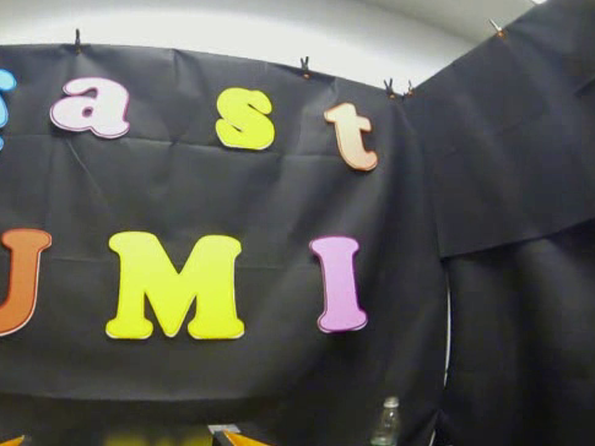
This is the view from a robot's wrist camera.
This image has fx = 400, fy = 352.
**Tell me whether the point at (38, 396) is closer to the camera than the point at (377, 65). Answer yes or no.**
Yes

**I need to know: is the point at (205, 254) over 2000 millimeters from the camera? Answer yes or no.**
No

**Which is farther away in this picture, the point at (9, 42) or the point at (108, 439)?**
The point at (9, 42)

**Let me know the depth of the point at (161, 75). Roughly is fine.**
Approximately 1097 millimeters

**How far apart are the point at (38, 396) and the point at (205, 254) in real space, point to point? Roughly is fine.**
Approximately 565 millimeters

